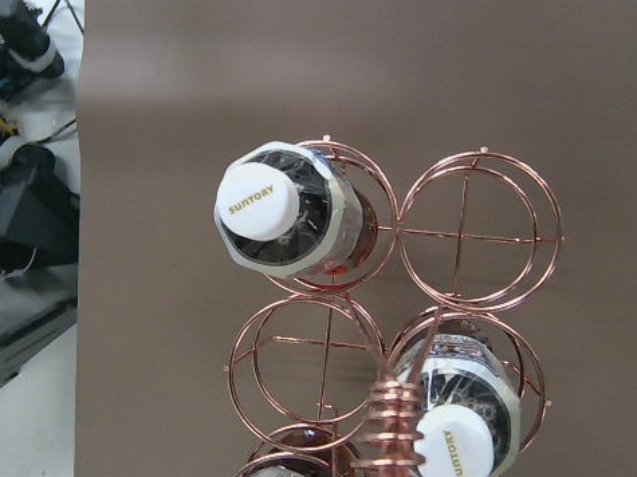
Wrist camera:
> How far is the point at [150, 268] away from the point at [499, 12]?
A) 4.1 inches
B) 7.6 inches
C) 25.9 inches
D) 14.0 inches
D
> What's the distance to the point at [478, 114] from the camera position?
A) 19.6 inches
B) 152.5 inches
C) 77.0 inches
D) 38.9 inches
A
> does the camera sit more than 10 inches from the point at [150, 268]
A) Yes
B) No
A
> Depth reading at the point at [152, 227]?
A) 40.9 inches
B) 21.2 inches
B
